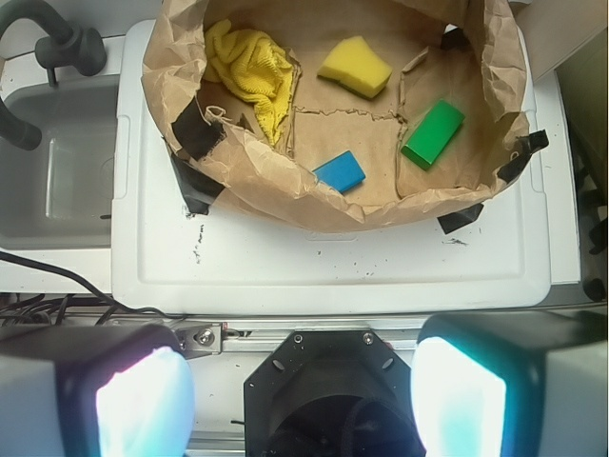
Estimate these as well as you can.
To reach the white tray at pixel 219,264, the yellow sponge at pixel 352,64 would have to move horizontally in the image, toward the left.
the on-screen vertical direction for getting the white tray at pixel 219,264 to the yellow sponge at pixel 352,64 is up
